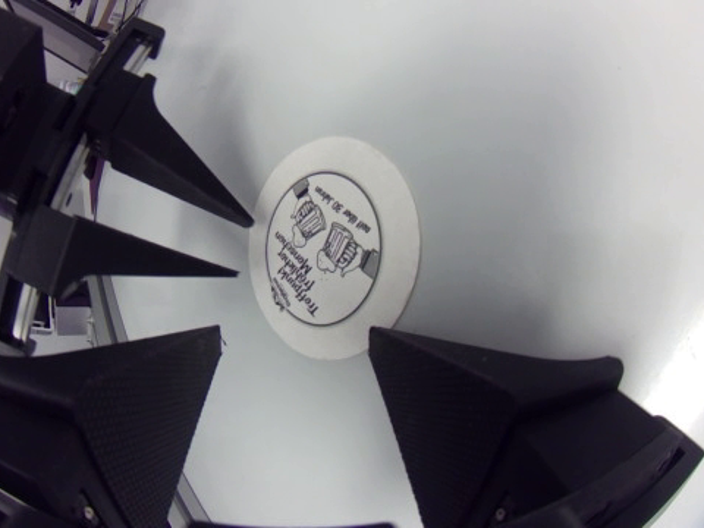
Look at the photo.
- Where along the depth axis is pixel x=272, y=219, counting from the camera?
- about 16.8 centimeters
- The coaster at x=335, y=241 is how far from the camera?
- about 14.2 centimeters
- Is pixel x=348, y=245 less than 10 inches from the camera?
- yes
